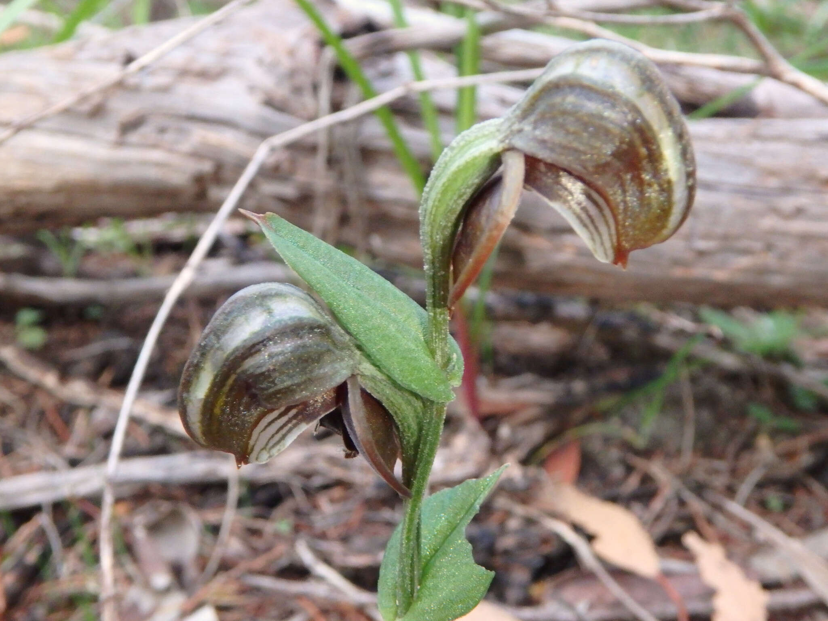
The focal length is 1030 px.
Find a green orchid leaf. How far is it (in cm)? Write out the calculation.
Pixel: (365, 309)
Opposite edges: (244, 212), (453, 392)
Span in the image = sqrt((453 - 244)^2 + (392 - 212)^2) = 276 px
Real span: about 2.6 cm
Depth = focal length * real span / span in the image = 1030 * 2.6 / 276 = 9.7 cm
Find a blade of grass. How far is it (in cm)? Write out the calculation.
Pixel: (467, 70)
Opposite edges: (463, 131), (470, 8)
Span in the image = sqrt((470 - 463)^2 + (131 - 8)^2) = 123 px
Real span: about 2.0 cm
Depth = focal length * real span / span in the image = 1030 * 2.0 / 123 = 16.7 cm
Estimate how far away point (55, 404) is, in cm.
18.7
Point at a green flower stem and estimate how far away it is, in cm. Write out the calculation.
Pixel: (415, 509)
Opposite edges: (400, 617), (435, 402)
Span in the image = sqrt((435 - 400)^2 + (617 - 402)^2) = 218 px
Real span: about 2.2 cm
Depth = focal length * real span / span in the image = 1030 * 2.2 / 218 = 10.4 cm
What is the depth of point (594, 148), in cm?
9.0
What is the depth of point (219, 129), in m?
0.17
